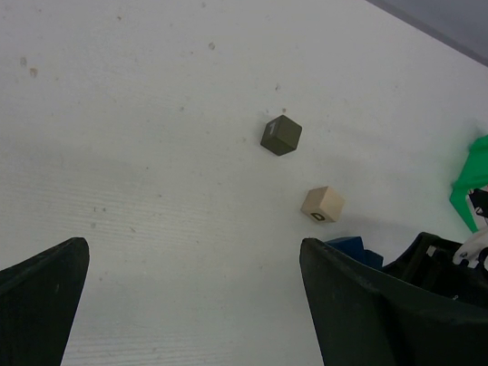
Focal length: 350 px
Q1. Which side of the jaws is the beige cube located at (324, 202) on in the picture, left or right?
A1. Right

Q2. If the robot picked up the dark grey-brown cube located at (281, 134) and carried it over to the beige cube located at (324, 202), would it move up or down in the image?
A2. Down

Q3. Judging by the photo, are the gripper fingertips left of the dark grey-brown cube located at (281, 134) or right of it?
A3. Left

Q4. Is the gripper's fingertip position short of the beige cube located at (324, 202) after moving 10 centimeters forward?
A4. Yes

